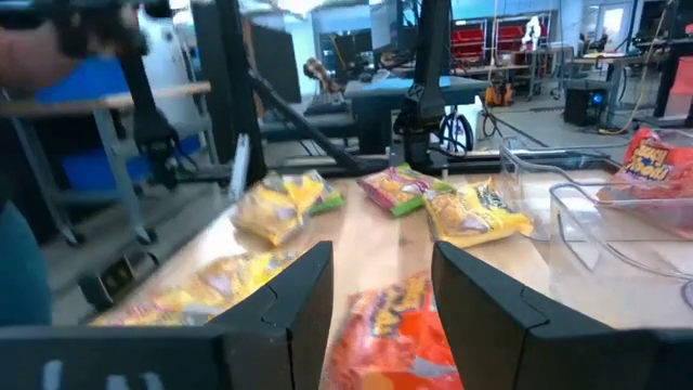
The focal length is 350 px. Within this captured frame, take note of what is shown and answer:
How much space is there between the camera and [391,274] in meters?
0.405

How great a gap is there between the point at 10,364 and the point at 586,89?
16.367 feet

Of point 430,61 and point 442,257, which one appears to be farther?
point 430,61

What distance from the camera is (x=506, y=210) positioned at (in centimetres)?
47.6

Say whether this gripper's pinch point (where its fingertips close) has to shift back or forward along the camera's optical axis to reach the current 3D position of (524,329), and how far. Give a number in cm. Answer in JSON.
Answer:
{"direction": "back", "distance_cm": 5.1}

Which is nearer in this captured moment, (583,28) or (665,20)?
(665,20)

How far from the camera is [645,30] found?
155.18 inches

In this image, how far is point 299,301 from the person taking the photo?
0.221ft

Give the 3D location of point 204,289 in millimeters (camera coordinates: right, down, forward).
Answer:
(-133, 84, 319)

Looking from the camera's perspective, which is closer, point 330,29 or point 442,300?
point 442,300

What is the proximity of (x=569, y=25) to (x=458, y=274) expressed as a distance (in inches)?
222.94

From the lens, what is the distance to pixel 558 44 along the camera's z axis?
4568 millimetres

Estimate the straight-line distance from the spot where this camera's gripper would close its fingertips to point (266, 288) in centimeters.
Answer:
4.5

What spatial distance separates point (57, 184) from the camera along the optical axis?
2.440 meters

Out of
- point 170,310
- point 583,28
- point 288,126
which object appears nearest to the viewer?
point 170,310

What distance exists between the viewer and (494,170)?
784mm

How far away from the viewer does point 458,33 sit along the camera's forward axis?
4.610 metres

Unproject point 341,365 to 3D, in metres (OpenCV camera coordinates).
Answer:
(-0.006, 0.117, 0.243)

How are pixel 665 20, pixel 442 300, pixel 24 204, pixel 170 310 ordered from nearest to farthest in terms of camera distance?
pixel 442 300, pixel 170 310, pixel 24 204, pixel 665 20

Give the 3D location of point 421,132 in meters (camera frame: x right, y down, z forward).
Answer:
(0.153, -0.138, 0.740)

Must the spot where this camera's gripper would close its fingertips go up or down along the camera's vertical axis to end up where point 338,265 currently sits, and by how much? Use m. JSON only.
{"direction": "down", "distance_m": 0.065}

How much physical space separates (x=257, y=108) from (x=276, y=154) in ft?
0.532

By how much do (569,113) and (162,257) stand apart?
4914 millimetres

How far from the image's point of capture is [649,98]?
373.6 centimetres

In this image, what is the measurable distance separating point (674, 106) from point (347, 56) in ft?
11.451

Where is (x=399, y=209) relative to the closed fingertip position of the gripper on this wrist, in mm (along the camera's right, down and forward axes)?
(67, 0, 442)

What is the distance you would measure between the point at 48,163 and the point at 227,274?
2.830 metres
